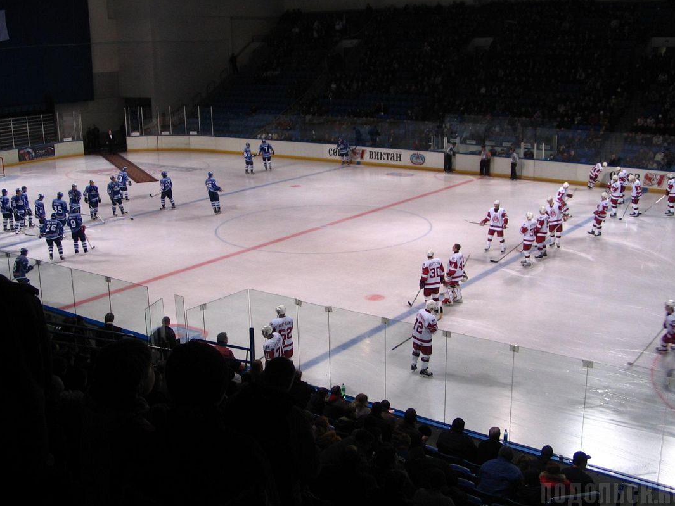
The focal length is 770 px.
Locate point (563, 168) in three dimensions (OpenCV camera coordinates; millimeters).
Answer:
(7273, -2731, 24630)

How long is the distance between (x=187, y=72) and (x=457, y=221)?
20644 millimetres

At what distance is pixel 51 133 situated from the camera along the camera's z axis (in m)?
32.3

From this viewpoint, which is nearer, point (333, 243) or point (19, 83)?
point (333, 243)

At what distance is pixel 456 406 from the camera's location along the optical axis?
8764 mm

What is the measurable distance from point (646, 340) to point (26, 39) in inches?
1113

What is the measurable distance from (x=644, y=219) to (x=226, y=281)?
11331 millimetres

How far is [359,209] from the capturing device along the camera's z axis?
21131mm

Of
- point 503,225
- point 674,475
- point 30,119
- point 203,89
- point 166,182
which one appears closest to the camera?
point 674,475

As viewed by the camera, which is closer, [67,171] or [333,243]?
[333,243]

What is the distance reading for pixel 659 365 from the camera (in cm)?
1076

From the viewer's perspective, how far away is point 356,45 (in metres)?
36.2

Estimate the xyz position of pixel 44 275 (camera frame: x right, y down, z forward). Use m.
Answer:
(-4.53, 0.34, 11.81)

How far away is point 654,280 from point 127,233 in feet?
39.7

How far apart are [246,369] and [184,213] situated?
519 inches

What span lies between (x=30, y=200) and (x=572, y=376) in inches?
733

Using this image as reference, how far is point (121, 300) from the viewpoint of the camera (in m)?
10.8

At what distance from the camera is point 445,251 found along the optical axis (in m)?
16.6

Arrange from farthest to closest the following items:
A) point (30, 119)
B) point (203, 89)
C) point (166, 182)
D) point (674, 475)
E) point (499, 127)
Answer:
point (203, 89)
point (30, 119)
point (499, 127)
point (166, 182)
point (674, 475)

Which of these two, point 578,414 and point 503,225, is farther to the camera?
point 503,225

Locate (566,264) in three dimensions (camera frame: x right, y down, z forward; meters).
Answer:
(4.77, 0.24, 15.95)

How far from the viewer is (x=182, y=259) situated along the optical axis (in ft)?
53.3

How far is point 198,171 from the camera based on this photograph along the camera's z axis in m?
27.8
